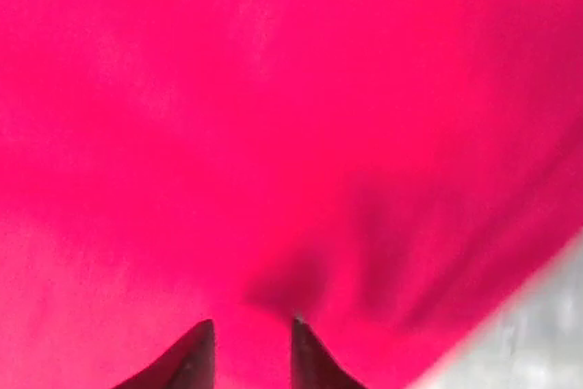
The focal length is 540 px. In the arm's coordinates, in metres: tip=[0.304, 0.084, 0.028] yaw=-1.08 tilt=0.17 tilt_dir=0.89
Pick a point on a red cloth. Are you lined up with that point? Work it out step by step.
Red cloth: at (96, 145)
Going straight down, the gripper lands at: (255, 295)
Offset right in the picture ≈ -0.038 m
Offset up in the picture ≈ 0.049 m
Picture right, in the arm's axes = (cos(yaw), sin(yaw)) = (cos(-1.08), sin(-1.08)) = (0.471, -0.882)
Picture up, in the arm's axes = (-sin(yaw), cos(yaw)) = (0.882, 0.471)
Move = offset right × picture right + offset up × picture up = -0.038 × (0.471, -0.882) + 0.049 × (0.882, 0.471) = (0.025, 0.057) m
Goal = tip + move = (0.304, 0.084) + (0.025, 0.057) = (0.329, 0.141) m
Distance to move = √(0.025² + 0.057²) = 0.062 m
Lined up (within 0.02 m)? 0.062 ≥ 0.02, so no
